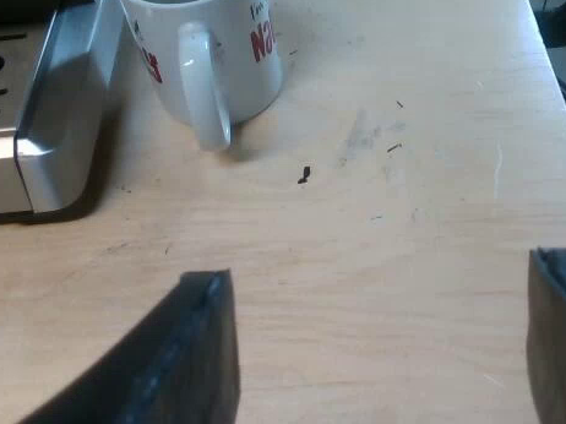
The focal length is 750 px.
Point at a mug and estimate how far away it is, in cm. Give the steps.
Position in the image: (244, 63)
Edge pixels: (137, 50), (271, 21)
Apparent size = √((271 − 137)² + (50 − 21)²) = 137 px
Physical size ≈ 7.9 cm
Depth = focal length × physical size ÷ apparent size = 750 × 7.9 ÷ 137 = 43.2 cm
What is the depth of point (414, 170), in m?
0.433
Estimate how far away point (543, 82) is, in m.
0.475
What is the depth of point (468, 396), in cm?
34.2
